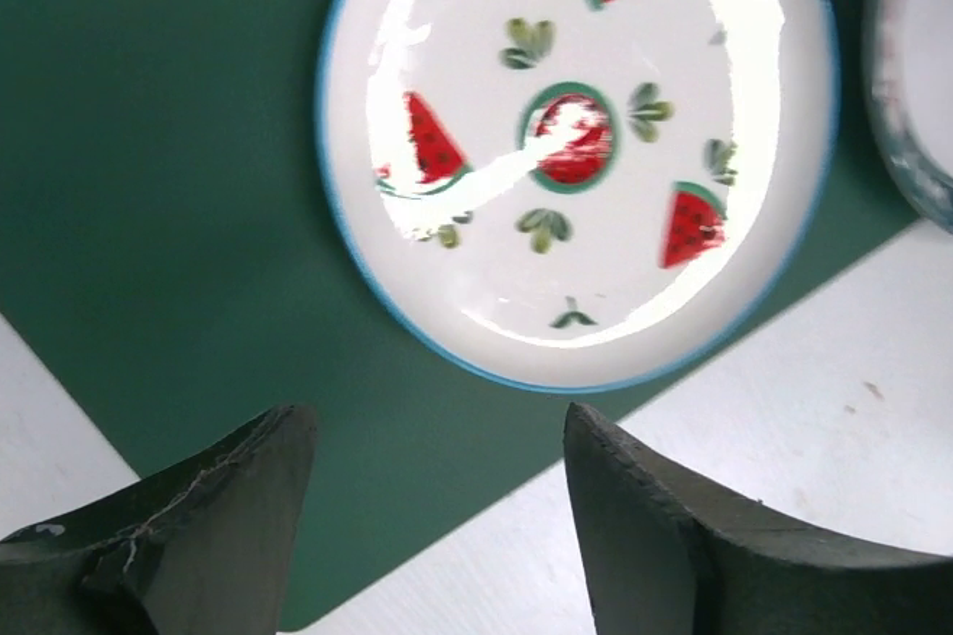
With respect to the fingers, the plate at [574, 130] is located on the right.
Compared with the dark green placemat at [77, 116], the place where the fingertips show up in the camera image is lower.
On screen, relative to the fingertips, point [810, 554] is lower.
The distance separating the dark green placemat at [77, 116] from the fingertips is 168 millimeters.
